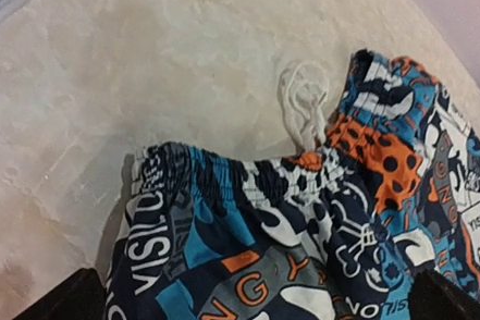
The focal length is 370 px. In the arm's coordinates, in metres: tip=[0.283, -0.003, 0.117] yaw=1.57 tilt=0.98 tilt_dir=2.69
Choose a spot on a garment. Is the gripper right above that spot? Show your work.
Garment: at (278, 263)
Going straight down, the gripper lands at: (160, 278)
Offset right in the image: about 0.074 m
Offset up in the image: about 0.008 m
Image right, in the arm's axes = (cos(yaw), sin(yaw)) = (cos(1.57), sin(1.57)) = (0.001, 1.000)
Image up, in the arm's axes = (-sin(yaw), cos(yaw)) = (-1.000, 0.001)
Move = offset right * image right + offset up * image up = 0.074 * (0.001, 1.000) + 0.008 * (-1.000, 0.001) = (-0.008, 0.074) m
New position = tip + move = (0.283, -0.003) + (-0.008, 0.074) = (0.275, 0.071) m
Length of the move = sqrt((-0.008)^2 + 0.074^2) = 0.074 m
Lined up (within 0.02 m)? 0.074 >= 0.02, so no
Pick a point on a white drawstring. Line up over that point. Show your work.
White drawstring: at (303, 95)
Going straight down, the gripper lands at: (160, 278)
Offset right in the image: about 0.121 m
Offset up in the image: about 0.139 m
Image right, in the arm's axes = (cos(yaw), sin(yaw)) = (cos(1.57), sin(1.57)) = (0.001, 1.000)
Image up, in the arm's axes = (-sin(yaw), cos(yaw)) = (-1.000, 0.001)
Move = offset right * image right + offset up * image up = 0.121 * (0.001, 1.000) + 0.139 * (-1.000, 0.001) = (-0.139, 0.121) m
New position = tip + move = (0.283, -0.003) + (-0.139, 0.121) = (0.144, 0.118) m
Length of the move = sqrt((-0.139)^2 + 0.121^2) = 0.184 m
Lined up to begin with (within 0.02 m)? 0.184 >= 0.02, so no
